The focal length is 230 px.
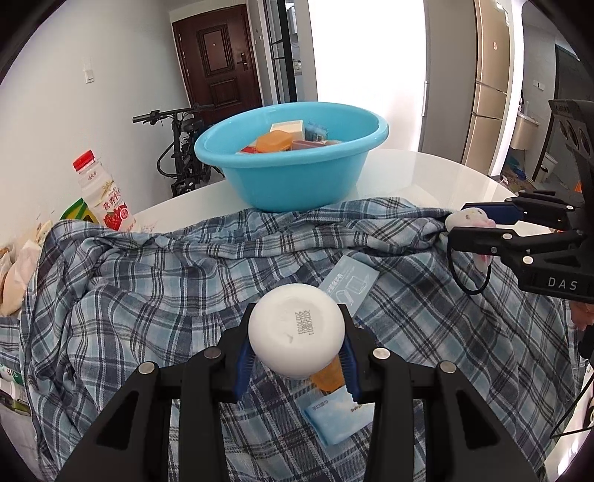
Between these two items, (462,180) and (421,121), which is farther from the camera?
(421,121)

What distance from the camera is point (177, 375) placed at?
0.217ft

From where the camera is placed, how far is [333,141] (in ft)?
1.253

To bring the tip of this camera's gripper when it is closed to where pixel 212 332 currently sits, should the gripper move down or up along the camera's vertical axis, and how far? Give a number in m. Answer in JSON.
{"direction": "down", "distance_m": 0.051}

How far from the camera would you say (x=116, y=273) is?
9.09 inches

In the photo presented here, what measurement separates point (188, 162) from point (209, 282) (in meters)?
1.297

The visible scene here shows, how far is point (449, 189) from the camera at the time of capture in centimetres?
35.8

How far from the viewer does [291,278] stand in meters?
0.260

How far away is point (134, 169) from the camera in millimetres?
1105

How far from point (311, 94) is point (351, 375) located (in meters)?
1.656

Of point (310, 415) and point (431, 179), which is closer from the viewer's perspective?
point (310, 415)

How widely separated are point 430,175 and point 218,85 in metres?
3.906

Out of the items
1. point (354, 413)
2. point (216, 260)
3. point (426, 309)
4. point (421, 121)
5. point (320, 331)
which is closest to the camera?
point (320, 331)

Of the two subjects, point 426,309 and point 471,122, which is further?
point 471,122

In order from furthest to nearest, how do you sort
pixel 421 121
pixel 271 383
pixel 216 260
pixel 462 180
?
pixel 421 121
pixel 462 180
pixel 216 260
pixel 271 383

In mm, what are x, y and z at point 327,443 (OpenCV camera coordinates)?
(24, 150, 129)

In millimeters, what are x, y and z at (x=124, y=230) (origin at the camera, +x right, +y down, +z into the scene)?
(-298, -36, 312)

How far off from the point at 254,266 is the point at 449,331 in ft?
0.772

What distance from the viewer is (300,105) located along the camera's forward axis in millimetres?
409

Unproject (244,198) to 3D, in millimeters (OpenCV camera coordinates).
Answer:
(-79, -80, 332)

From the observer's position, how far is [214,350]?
0.077 meters

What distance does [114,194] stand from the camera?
276mm

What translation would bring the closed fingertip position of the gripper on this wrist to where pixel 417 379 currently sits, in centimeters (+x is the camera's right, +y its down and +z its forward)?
(4.4, 1.2, -6.6)

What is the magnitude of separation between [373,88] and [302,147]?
1.448 meters

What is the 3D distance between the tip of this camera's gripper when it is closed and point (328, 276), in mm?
109

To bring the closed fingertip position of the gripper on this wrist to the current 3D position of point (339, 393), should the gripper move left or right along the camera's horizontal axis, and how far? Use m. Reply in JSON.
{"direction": "right", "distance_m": 0.034}

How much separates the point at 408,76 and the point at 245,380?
1957 mm
